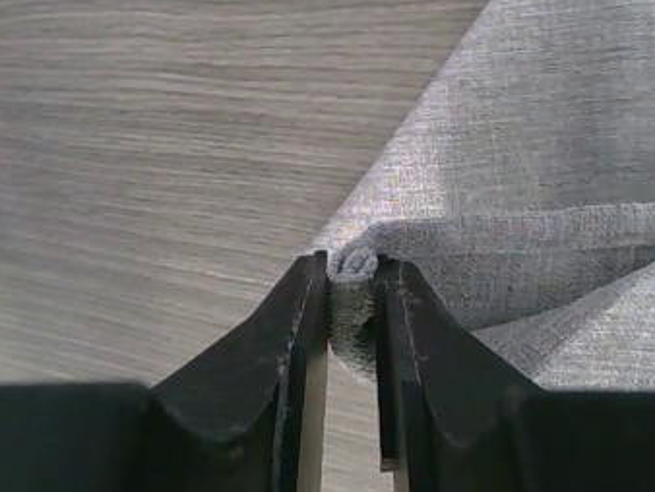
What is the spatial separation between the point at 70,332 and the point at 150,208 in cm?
8.7

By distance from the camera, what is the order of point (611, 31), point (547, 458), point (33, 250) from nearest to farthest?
point (547, 458) < point (611, 31) < point (33, 250)

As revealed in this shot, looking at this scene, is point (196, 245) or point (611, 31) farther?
point (196, 245)

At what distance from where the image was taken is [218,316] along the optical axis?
0.939 feet

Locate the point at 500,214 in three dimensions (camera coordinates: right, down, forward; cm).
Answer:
(4.5, -0.8, 19.3)

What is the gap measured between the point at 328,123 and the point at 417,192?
0.046m

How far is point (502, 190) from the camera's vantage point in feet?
0.626

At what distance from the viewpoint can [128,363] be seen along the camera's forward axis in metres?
0.325

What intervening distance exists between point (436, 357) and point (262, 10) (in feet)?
0.527

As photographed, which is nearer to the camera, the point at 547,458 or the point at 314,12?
the point at 547,458

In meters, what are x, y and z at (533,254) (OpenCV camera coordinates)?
(0.053, 0.002, 0.194)

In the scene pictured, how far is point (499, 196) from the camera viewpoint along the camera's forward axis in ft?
0.629

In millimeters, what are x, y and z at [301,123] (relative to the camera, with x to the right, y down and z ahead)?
(-8, -38, 234)

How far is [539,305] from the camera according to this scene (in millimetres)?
200

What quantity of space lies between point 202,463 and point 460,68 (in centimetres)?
15.3

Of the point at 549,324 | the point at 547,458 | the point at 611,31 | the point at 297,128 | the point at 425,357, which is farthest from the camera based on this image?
the point at 297,128

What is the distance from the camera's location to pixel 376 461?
273 mm

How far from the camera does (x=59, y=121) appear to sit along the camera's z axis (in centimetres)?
29.1

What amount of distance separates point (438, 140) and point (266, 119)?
0.071m

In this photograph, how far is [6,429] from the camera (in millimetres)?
35

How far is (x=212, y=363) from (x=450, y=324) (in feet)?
0.109

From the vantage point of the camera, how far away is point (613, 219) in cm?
18.4

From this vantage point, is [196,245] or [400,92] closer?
[400,92]
